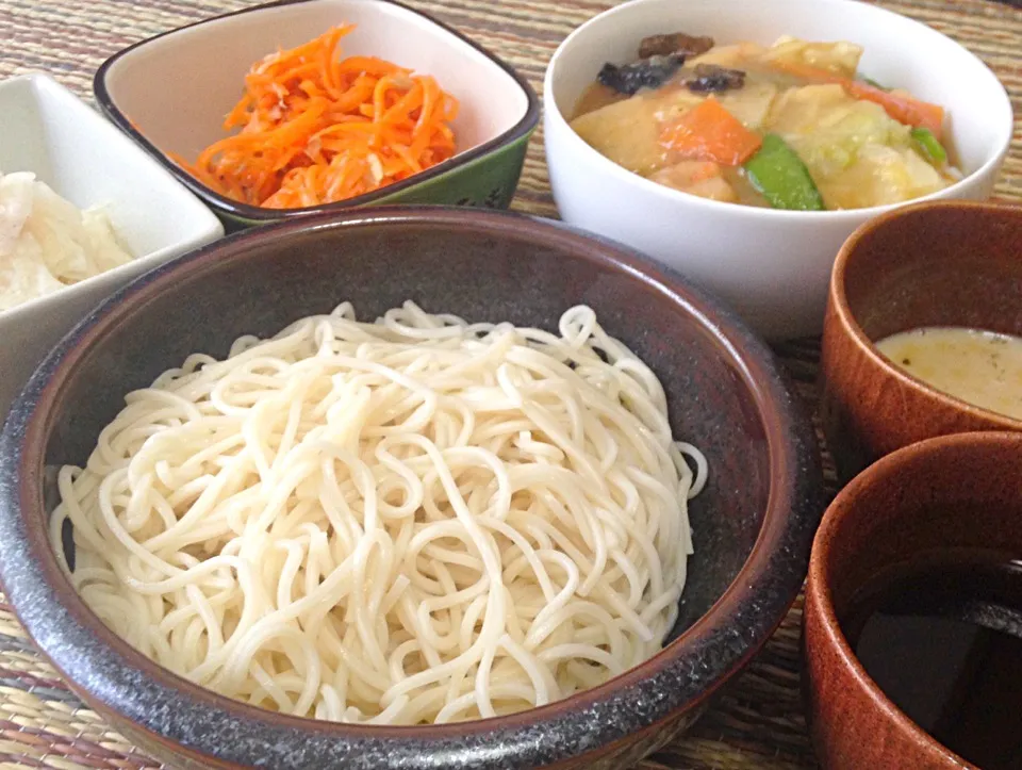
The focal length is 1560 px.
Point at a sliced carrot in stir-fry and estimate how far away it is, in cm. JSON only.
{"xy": [326, 128], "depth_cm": 52.1}
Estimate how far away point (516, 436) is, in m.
0.42
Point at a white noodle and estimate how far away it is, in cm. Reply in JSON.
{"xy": [392, 515], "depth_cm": 39.8}
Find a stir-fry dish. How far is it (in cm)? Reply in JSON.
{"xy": [767, 126], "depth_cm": 48.4}
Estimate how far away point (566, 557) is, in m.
0.40
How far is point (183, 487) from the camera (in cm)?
40.9
